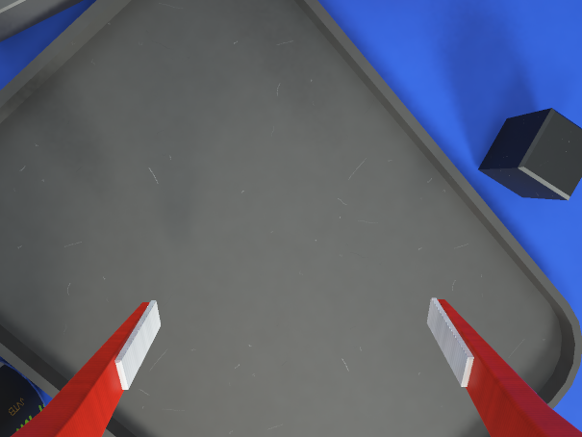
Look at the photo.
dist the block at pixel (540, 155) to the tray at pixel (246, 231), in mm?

128

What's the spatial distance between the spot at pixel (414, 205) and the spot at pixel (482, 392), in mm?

89

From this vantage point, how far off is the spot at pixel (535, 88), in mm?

172

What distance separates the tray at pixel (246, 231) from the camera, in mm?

160

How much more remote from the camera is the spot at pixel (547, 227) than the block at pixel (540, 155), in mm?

35

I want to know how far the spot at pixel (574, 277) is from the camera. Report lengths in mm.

186

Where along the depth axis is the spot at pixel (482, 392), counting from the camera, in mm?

98

